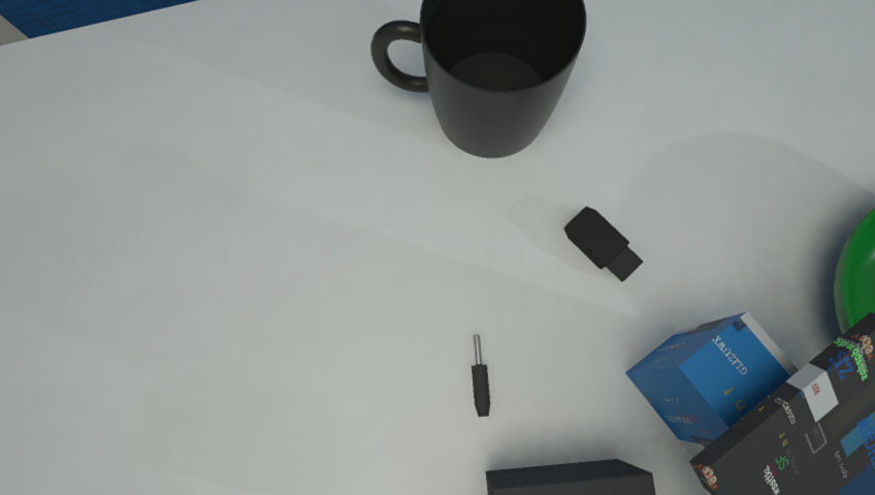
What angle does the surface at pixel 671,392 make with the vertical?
~0 deg.
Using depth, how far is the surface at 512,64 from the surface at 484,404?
~21.7 cm.
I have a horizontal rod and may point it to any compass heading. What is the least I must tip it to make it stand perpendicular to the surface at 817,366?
~34 deg.
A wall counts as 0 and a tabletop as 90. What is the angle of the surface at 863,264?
~57 deg.
